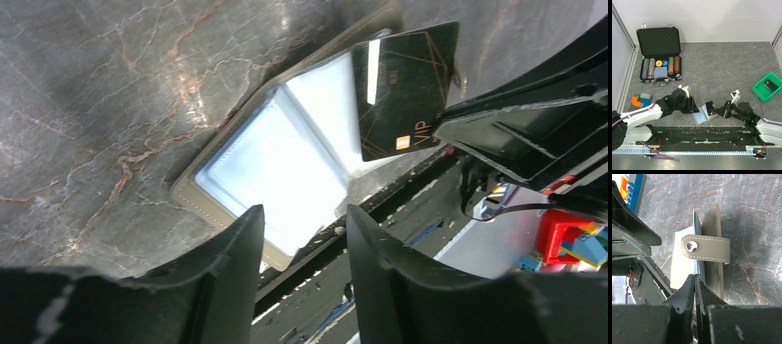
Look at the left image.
Prompt: How far must the fingertips go to be at the black credit card at [402, 86]? Use cm. Roughly is fine.
Response: approx. 9 cm

